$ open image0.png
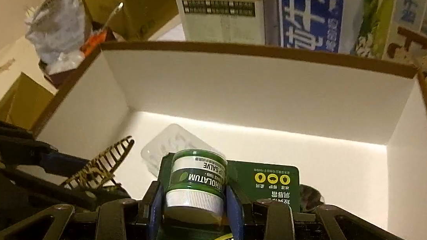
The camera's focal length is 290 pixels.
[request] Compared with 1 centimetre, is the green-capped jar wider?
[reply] Yes
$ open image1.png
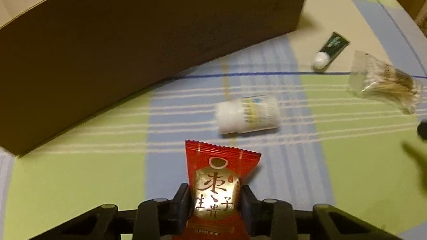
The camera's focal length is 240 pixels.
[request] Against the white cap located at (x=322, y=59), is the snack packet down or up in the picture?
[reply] Down
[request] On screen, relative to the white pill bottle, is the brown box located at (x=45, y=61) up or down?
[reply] Up
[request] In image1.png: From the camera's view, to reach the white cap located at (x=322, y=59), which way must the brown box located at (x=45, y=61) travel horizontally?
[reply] Right
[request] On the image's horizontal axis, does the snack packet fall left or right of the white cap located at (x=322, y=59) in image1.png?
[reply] Left
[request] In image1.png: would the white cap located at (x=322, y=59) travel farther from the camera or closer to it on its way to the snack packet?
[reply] Closer
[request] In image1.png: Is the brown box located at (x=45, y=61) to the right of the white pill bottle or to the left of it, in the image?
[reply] Left
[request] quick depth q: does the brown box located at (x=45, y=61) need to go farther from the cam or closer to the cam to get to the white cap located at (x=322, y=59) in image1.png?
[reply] Farther
